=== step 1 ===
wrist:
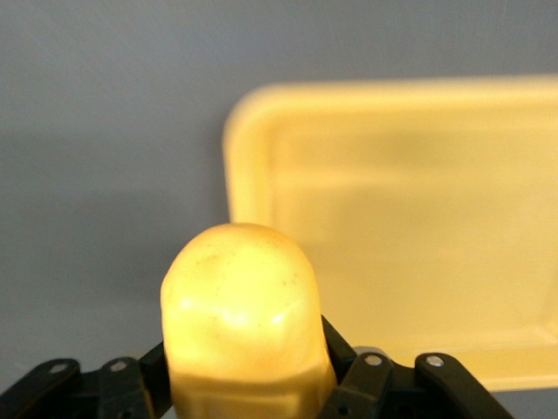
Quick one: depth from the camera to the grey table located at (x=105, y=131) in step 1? 229 millimeters
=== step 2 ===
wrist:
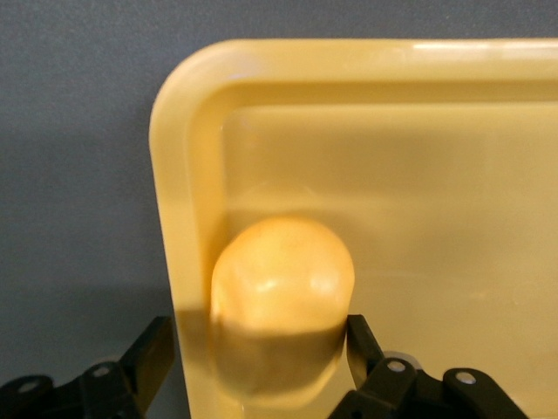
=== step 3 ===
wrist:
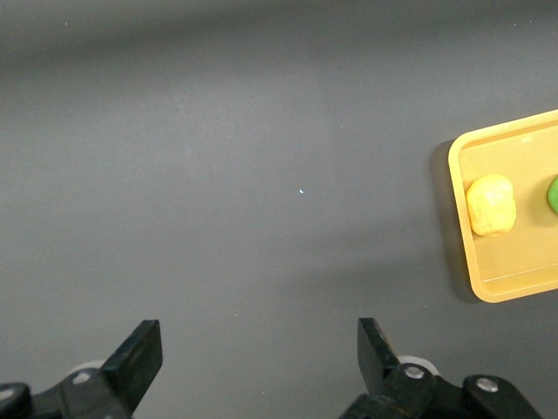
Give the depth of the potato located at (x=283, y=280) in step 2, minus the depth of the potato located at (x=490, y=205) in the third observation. -348 millimeters
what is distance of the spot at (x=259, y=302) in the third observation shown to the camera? 541 millimeters
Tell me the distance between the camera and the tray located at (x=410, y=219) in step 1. 260 millimeters
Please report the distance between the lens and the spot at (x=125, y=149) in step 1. 234 millimeters
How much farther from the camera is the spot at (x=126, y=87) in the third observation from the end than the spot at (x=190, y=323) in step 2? 64 millimeters
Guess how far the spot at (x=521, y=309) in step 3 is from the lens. 539 millimeters
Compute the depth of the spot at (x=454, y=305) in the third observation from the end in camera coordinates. 293 millimeters
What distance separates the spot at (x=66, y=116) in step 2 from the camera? 146 millimeters
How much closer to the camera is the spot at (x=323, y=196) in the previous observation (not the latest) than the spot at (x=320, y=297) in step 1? 120 millimeters
